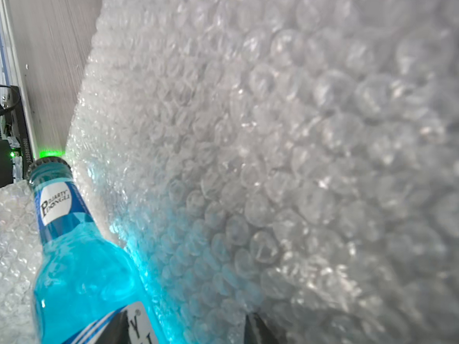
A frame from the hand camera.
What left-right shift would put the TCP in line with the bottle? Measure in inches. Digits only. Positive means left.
2

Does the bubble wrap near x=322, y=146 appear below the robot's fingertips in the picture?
no

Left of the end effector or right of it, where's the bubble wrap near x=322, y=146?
right

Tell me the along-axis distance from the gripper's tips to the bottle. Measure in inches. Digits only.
1

